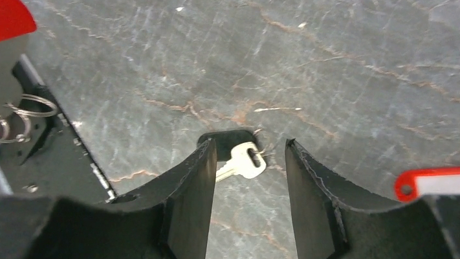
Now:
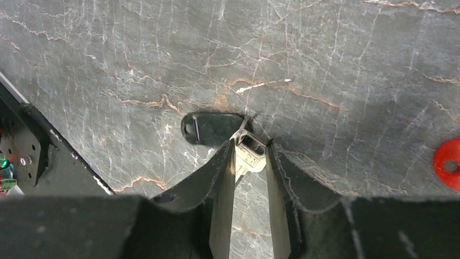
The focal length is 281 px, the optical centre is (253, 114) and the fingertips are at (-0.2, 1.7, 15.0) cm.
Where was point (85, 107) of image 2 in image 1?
[105, 100]
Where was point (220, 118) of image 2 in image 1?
[236, 129]
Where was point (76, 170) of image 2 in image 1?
[73, 156]
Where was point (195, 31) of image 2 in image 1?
[232, 58]
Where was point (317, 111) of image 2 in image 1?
[316, 135]
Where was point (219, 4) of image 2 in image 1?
[256, 43]
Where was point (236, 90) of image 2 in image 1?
[255, 110]
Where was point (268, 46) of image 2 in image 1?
[288, 82]
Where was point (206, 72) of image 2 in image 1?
[233, 91]
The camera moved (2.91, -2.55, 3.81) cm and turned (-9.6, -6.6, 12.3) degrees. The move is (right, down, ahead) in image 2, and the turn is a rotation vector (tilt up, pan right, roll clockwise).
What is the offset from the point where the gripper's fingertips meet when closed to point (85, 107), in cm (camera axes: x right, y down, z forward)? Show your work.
Same point in image 1: (105, 100)
Lens distortion: small
Corrected for the turn = (105, 100) rotated by (9.6, 6.6, -12.3) degrees = (138, 82)
Shift in x = 138 - 85 = 53 px
Pixels from centre = 138 - 253 = -115 px
Depth = (focal length * move right - pixels from centre * move ahead) / shift = (281 * 2.91 - (-115) * 3.81) / 53 = (817.71 - (-438.15)) / 53 = 1255.86 / 53 = 23.7 cm
Right of the camera ~ -14.3 cm
Down from the camera ~ -0.6 cm
Offset = (right, down, depth) - fingertips = (-14.3, -0.6, 23.7) - (-0.2, 1.7, 15.0) = (-14.1, -2.3, 8.7) cm
If I closed now, would that point be between the fingertips? no
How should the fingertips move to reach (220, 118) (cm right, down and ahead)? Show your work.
Same point in image 1: (236, 129)
Lens distortion: small
Corrected for the turn = (236, 129) rotated by (9.6, 6.6, -12.3) degrees = (267, 82)
Shift in x = 267 - 220 = 47 px
Pixels from centre = 267 - 253 = 14 px
Depth = (focal length * move right - pixels from centre * move ahead) / shift = (281 * 2.91 - 14 * 3.81) / 47 = (817.71 - 53.34) / 47 = 764.37 / 47 = 16.3 cm
Right of the camera = (x - centre x) * depth / focal length = (220 - 253) * 16.3 / 281 = -1.9 cm
Down from the camera = (y - centre y) * depth / focal length = (118 - 114) * 16.3 / 281 = 0.2 cm
Offset = (right, down, depth) - fingertips = (-1.9, 0.2, 16.3) - (-0.2, 1.7, 15.0) = (-1.7, -1.5, 1.3) cm
If I closed now, would that point be between the fingertips? no
